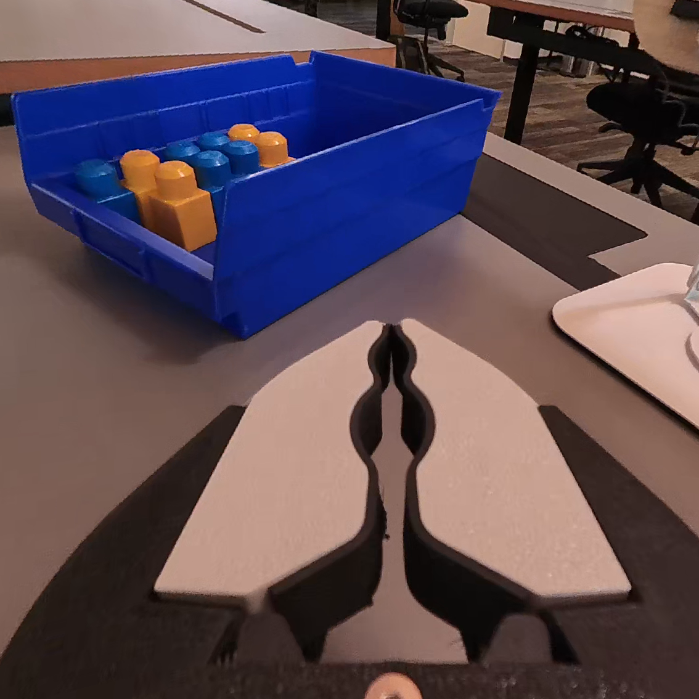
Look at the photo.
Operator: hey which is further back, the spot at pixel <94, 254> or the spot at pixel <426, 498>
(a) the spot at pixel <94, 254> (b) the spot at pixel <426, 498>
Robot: a
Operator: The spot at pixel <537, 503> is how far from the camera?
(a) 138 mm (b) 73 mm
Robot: b
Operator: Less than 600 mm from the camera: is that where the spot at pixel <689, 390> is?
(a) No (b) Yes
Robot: b
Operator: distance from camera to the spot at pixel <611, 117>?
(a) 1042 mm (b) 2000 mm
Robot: b
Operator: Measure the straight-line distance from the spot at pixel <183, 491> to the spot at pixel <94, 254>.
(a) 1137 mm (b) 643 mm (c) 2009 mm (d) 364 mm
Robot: d
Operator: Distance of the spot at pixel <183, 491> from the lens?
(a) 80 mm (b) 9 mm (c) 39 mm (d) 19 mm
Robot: a
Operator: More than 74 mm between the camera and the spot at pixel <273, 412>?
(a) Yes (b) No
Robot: a
